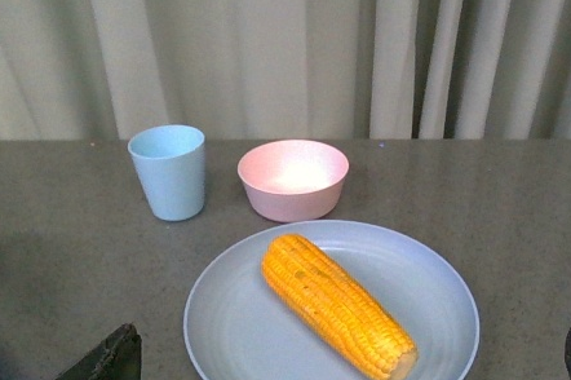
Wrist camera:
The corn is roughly 4.7 cm across.
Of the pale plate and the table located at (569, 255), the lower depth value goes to the pale plate.
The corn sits 36.8 cm from the camera.
